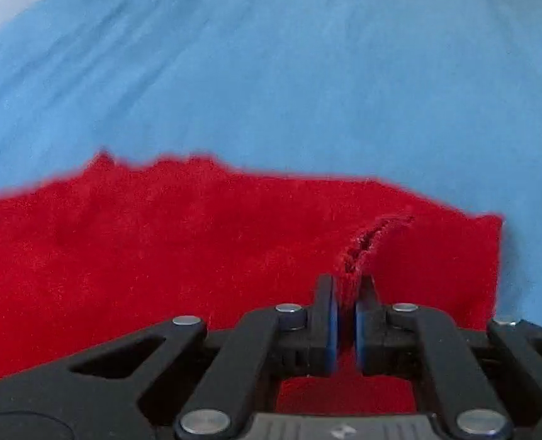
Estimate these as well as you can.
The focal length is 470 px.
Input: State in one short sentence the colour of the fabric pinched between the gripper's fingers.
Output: The pinched fabric is red.
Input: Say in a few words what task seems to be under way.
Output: Gripping and handling cloth
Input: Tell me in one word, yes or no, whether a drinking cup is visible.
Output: No
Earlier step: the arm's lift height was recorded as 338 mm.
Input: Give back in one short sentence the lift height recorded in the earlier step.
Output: The recorded lift height was 338 mm.
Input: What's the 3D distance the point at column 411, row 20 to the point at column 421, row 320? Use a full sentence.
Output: Between the point at column 411, row 20 and the point at column 421, row 320, the distance is 19.2 inches.
